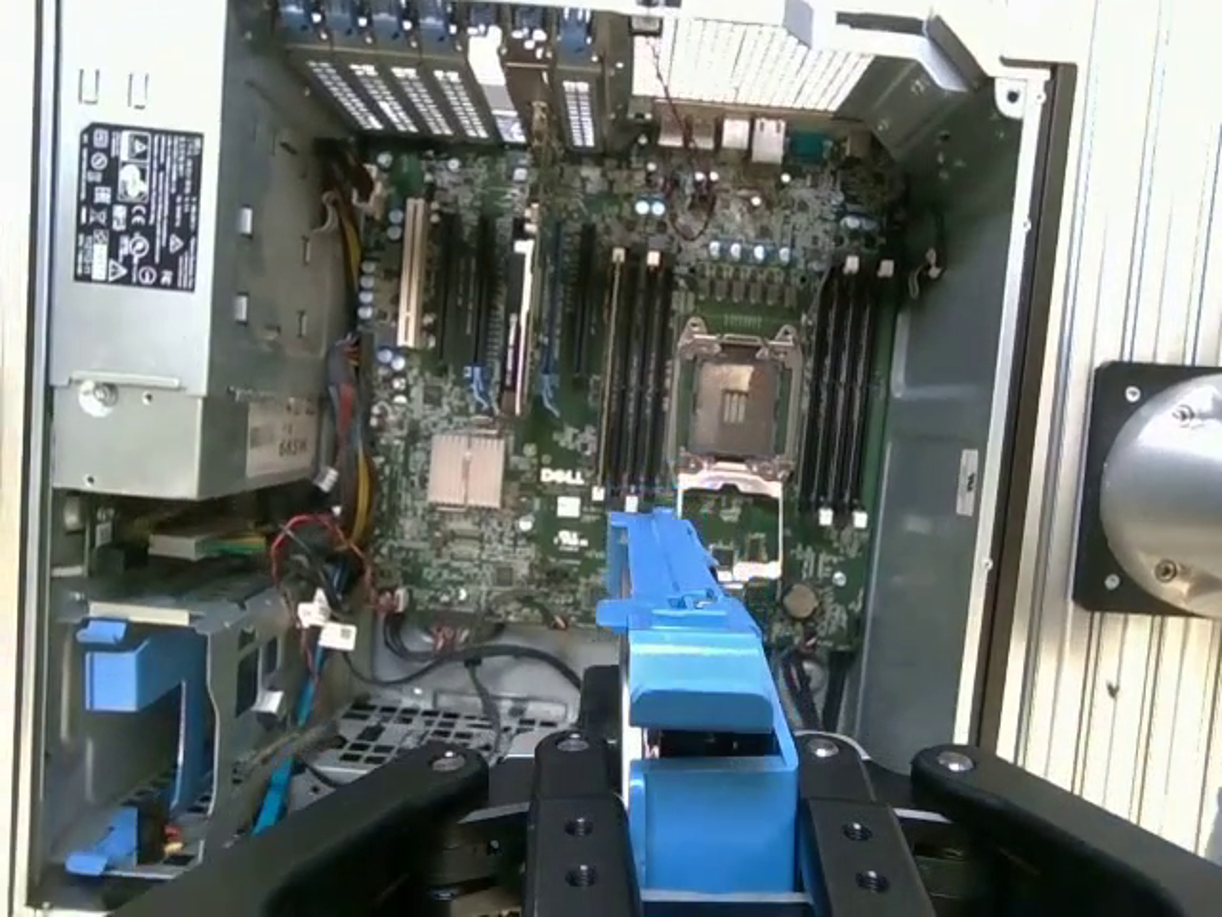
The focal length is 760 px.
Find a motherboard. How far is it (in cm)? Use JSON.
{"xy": [652, 325], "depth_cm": 45.3}
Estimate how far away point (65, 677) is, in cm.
34.1
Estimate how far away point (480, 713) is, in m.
0.48
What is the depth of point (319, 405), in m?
0.44
